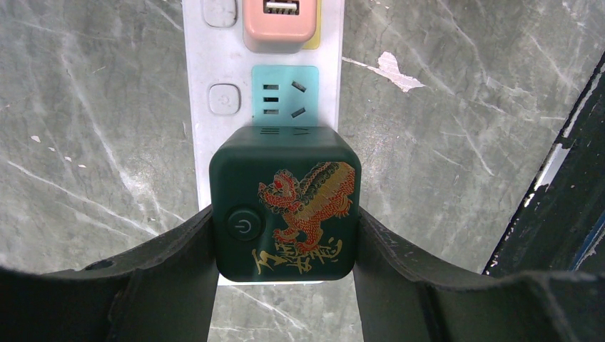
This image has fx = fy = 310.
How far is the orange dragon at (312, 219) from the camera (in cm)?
12.1
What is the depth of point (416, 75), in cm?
18.9
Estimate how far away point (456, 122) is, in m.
0.20
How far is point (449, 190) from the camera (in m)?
0.21
